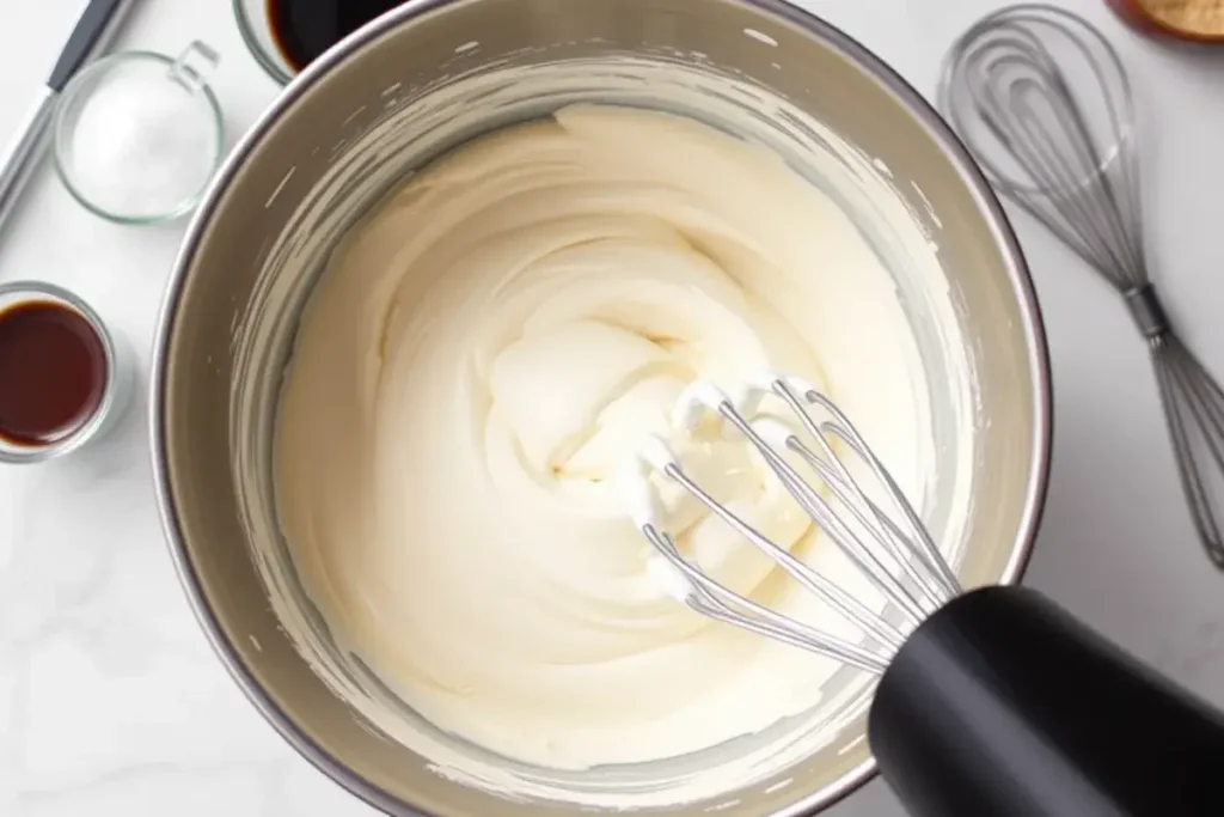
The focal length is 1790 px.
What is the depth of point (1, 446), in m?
0.503
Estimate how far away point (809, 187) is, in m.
0.476
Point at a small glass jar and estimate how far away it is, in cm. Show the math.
Location: (140, 135)
Endpoints: (89, 209), (202, 43)
Apparent size = √((202 − 89)² + (209 − 43)²) = 201 px
Physical size ≈ 5.9 cm
Depth = focal length × physical size / apparent size = 1790 × 5.9 / 201 = 52.5 cm
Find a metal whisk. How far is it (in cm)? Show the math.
Location: (831, 510)
Endpoints: (674, 421), (931, 613)
Apparent size = √((931 − 674)² + (613 − 421)²) = 321 px
Physical size ≈ 7.9 cm
Depth = focal length × physical size / apparent size = 1790 × 7.9 / 321 = 44.1 cm
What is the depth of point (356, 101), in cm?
43.7
